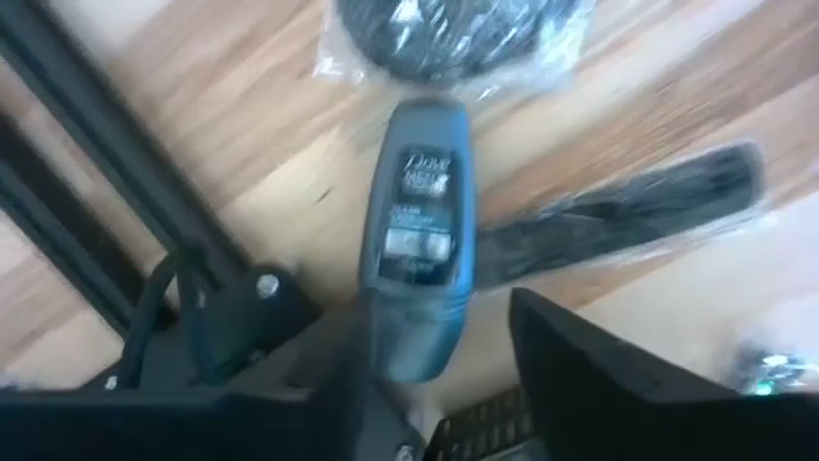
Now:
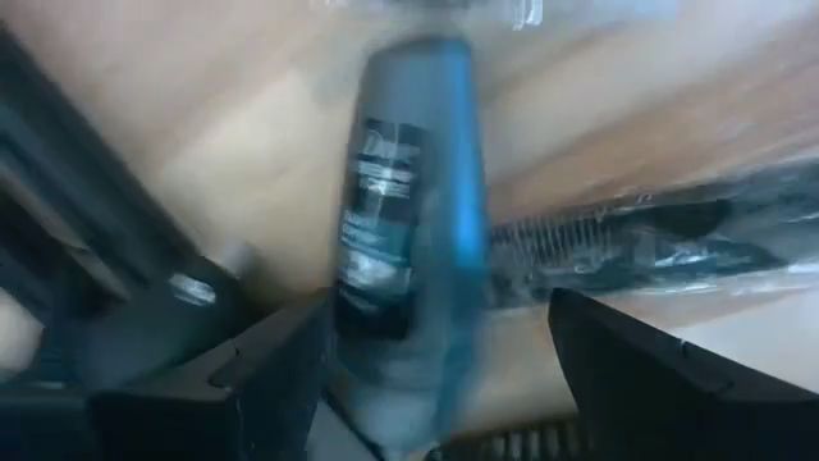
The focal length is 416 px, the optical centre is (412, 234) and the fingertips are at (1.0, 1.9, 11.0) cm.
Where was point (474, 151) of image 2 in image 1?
[471, 169]
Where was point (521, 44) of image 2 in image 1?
[483, 109]
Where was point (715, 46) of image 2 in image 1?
[597, 105]
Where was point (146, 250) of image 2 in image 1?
[223, 261]
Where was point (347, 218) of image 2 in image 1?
[397, 210]
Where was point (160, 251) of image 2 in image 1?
[232, 261]
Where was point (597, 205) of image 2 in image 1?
[542, 207]
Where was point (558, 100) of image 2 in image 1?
[507, 144]
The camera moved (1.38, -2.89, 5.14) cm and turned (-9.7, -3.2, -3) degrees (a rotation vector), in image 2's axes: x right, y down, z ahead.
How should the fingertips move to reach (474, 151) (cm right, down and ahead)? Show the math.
Same point in image 1: (471, 169)
Lens distortion: small
With the camera's turn undone = (471, 169) rotated by (9.7, 3.2, 3) degrees = (503, 97)
Parallax in y = 97 - 151 = -54 px
Pixels from centre = 97 - 234 = -137 px
Depth = (focal length * move down - pixels from centre * move ahead) / parallax = (416 * (-2.89) - (-137) * 5.14) / (-54) = (-1202.24 - (-704.18)) / (-54) = -498.06 / (-54) = 9.2 cm
Right of the camera = (x - centre x) * depth / focal length = (474 - 412) * 9.2 / 416 = 1.4 cm
Down from the camera = (y - centre y) * depth / focal length = (151 - 234) * 9.2 / 416 = -1.8 cm
Offset = (right, down, depth) - fingertips = (1.4, -1.8, 9.2) - (1.0, 1.9, 11.0) = (0.4, -3.7, -1.8) cm
Between the fingers? no
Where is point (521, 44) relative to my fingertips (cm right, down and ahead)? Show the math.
Same point in image 1: (483, 109)
Lens distortion: small, but the point shifts too little to triangulate reliably
Depth ≈ 10.2 cm
Right of the camera = (x - centre x) * depth / focal length = (521 - 412) * 10.2 / 416 = 2.7 cm
Down from the camera = (y - centre y) * depth / focal length = (44 - 234) * 10.2 / 416 = -4.7 cm
Offset = (right, down, depth) - fingertips = (2.7, -4.7, 10.2) - (1.0, 1.9, 11.0) = (1.7, -6.6, -0.8) cm
Between the fingers? no
